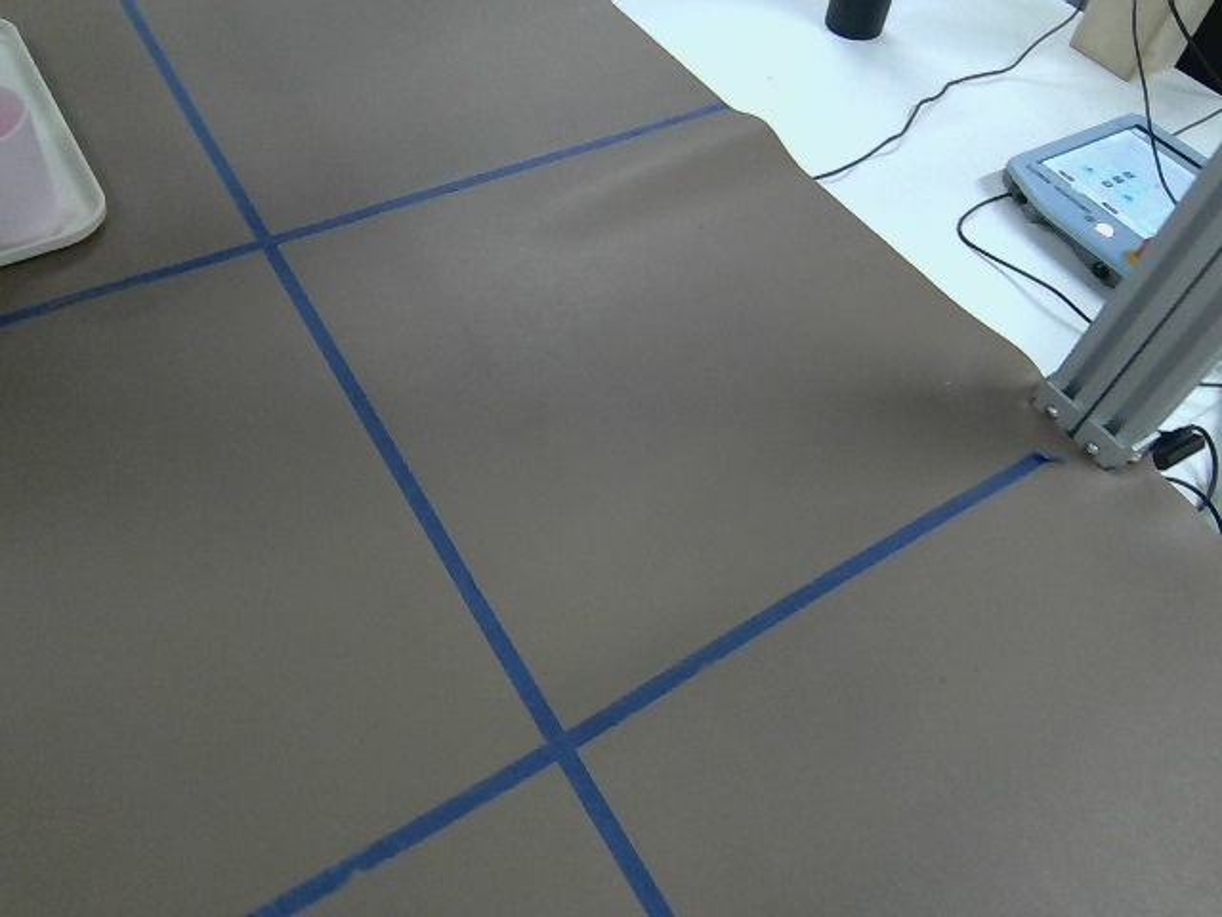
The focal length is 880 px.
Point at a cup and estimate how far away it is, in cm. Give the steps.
Pixel: (27, 190)
Endpoints: (29, 111), (29, 241)
Size in the image = 241 - 111 = 130 px
True size ~ 8.2 cm
Depth = focal length * true size / size in the image = 880 * 8.2 / 130 = 55.5 cm
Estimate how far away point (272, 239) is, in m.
0.606
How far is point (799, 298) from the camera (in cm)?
61.6
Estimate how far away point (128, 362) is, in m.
0.531
